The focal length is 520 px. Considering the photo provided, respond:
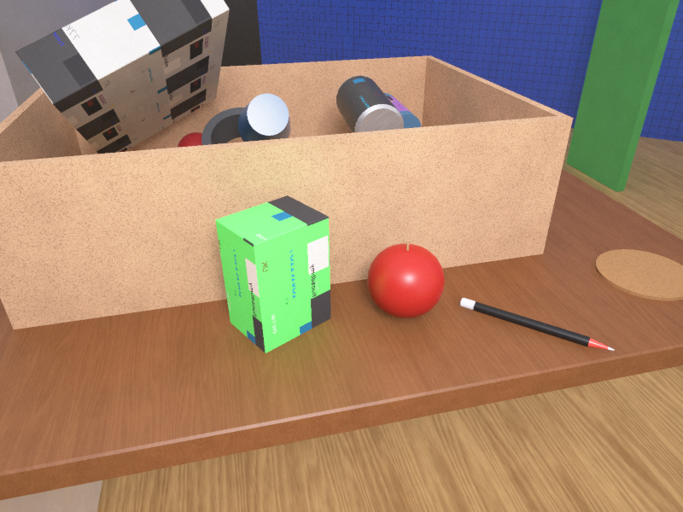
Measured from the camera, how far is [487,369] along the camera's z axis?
18.45 inches

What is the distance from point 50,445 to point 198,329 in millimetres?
162

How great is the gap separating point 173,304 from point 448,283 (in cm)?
30.4

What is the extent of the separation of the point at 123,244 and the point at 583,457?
1247mm

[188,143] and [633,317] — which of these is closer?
[633,317]

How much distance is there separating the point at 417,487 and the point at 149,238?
38.71 inches

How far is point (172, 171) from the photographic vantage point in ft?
1.584

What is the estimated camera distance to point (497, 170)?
22.36 inches

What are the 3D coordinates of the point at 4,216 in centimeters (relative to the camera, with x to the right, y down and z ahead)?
(-30.3, -3.6, 46.6)

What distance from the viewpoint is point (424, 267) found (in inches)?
19.56

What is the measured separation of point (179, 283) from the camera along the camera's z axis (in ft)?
1.780

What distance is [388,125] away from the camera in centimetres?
66.9

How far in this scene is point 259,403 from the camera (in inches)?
17.14

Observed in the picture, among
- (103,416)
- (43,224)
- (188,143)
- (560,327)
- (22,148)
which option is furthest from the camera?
(188,143)

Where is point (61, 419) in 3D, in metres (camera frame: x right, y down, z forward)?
(-0.228, 0.133, 0.422)

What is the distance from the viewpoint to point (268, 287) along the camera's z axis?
1.501 ft

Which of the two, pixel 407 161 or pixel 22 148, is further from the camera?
pixel 22 148

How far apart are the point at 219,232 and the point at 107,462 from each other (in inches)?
8.14

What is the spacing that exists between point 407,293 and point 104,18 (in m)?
0.388

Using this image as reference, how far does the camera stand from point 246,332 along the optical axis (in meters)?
0.506

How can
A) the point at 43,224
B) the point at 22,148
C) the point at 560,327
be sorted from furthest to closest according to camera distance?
1. the point at 22,148
2. the point at 560,327
3. the point at 43,224

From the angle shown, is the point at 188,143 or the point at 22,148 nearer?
the point at 22,148

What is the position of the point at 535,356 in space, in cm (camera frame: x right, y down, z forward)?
(18.1, 9.4, 48.3)
